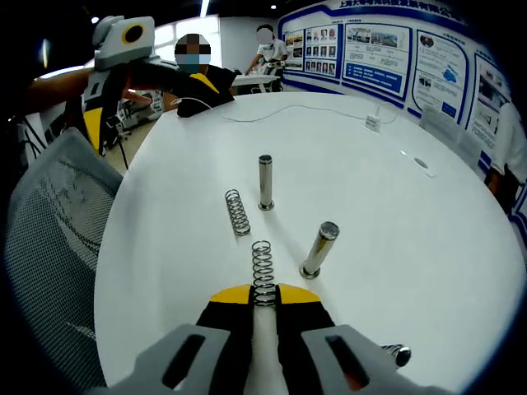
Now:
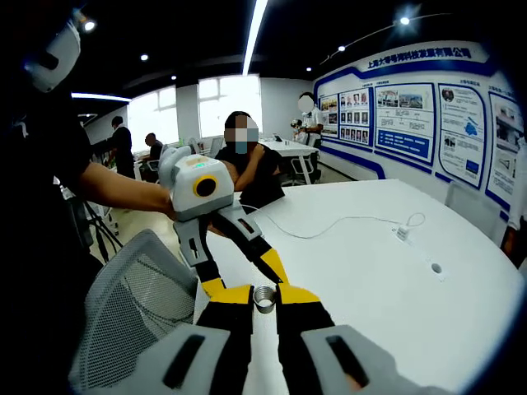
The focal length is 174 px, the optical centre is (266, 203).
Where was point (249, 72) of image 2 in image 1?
[208, 14]
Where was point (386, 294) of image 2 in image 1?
[362, 170]
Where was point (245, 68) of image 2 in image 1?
[203, 10]
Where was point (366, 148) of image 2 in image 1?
[333, 80]
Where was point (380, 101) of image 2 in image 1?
[349, 37]
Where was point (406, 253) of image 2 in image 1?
[379, 141]
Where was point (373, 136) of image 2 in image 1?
[340, 68]
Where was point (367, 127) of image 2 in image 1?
[334, 60]
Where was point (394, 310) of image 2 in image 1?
[378, 189]
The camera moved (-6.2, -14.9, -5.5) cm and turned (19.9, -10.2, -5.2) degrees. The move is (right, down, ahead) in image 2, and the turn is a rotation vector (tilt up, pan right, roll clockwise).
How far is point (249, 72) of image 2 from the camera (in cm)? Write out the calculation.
Match in image 1: (208, 14)
Lens distortion: too large to triangulate
Depth by eye ~ 369.1 cm
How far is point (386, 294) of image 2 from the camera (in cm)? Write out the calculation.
Match in image 1: (362, 170)
Lens distortion: too large to triangulate
Depth by eye ~ 26.5 cm
